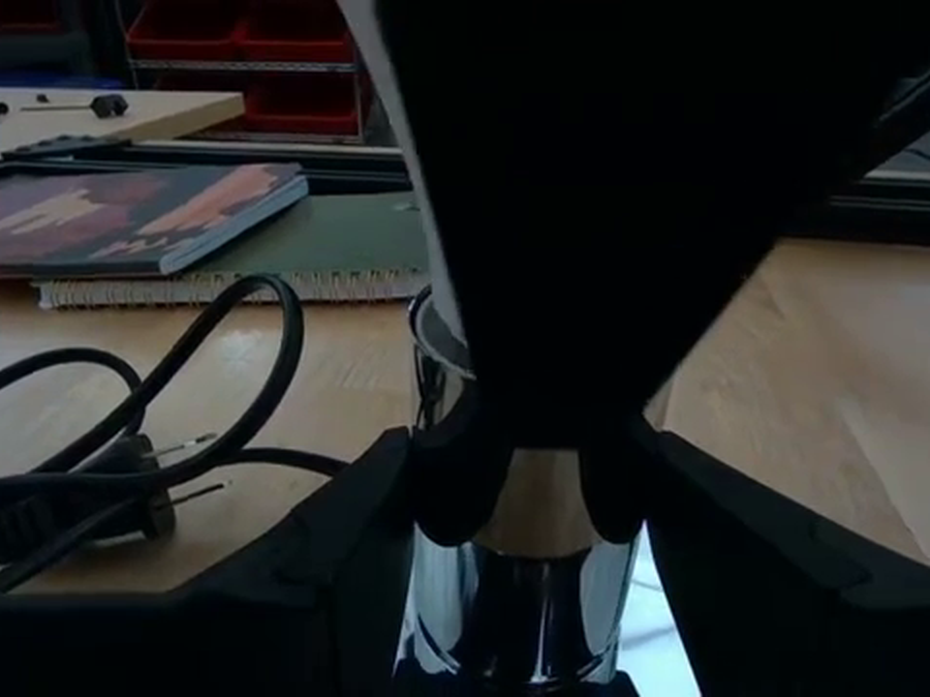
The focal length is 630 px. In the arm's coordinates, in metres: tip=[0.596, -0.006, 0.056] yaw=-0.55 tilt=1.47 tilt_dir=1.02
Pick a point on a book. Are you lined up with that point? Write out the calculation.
Book: pixel (128, 223)
Going straight down, the gripper lands at: (513, 671)
Gap right in the image ≈ -0.181 m
Gap up in the image ≈ 0.213 m
Image right, in the arm's axes = (cos(yaw), sin(yaw)) = (cos(-0.55), sin(-0.55)) = (0.853, -0.523)
Image up, in the arm's axes = (-sin(yaw), cos(yaw)) = (0.523, 0.853)
Move = gap right × image right + gap up × image up = -0.181 × (0.853, -0.523) + 0.213 × (0.523, 0.853) = (-0.043, 0.276) m
Target = tip + move = (0.596, -0.006) + (-0.043, 0.276) = (0.553, 0.270) m
Length of the move = √((-0.043)² + 0.276²) = 0.279 m
Lined up (within 0.02 m)? 0.279 ≥ 0.02, so no
